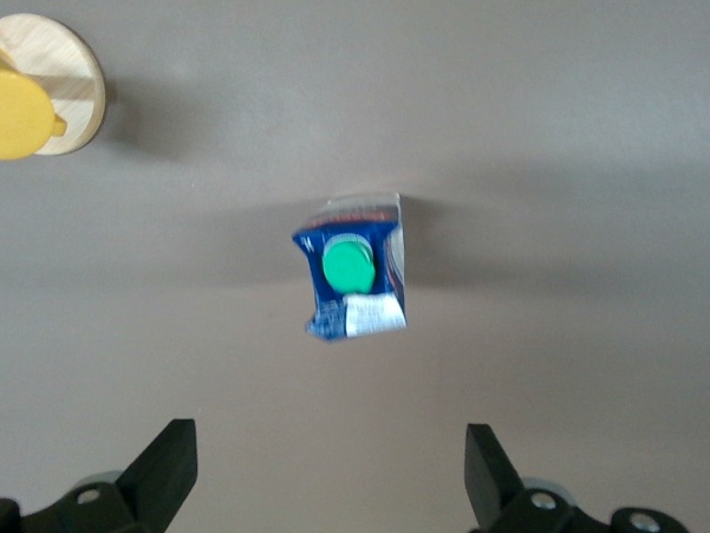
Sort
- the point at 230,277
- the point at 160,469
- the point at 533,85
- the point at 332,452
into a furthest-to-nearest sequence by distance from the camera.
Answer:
1. the point at 332,452
2. the point at 230,277
3. the point at 533,85
4. the point at 160,469

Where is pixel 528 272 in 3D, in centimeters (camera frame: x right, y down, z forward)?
(18.4, 0.6, 48.1)

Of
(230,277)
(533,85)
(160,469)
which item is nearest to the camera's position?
(160,469)

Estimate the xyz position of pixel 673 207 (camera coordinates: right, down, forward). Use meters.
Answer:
(0.321, -0.060, 0.455)

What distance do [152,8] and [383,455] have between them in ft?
1.770

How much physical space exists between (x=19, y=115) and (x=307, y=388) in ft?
1.220

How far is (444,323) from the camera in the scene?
1.645ft

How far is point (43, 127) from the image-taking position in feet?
1.155

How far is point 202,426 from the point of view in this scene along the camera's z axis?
555 mm

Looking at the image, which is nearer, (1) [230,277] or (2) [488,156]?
(2) [488,156]

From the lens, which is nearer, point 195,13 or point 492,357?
point 195,13

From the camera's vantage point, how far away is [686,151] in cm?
44.1

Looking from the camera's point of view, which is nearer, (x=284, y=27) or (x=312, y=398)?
(x=284, y=27)

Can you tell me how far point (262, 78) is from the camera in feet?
1.490

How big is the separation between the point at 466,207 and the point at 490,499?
37.9cm

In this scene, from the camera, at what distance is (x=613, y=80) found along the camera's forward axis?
43.2 cm

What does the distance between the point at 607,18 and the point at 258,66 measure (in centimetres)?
33.1

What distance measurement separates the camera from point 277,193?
0.480 meters

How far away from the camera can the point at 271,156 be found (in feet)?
1.548

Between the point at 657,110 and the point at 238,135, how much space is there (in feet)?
1.348

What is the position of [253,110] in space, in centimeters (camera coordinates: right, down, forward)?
(-10.2, -15.6, 46.2)

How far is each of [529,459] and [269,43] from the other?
538 mm

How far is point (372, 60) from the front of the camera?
17.44 inches
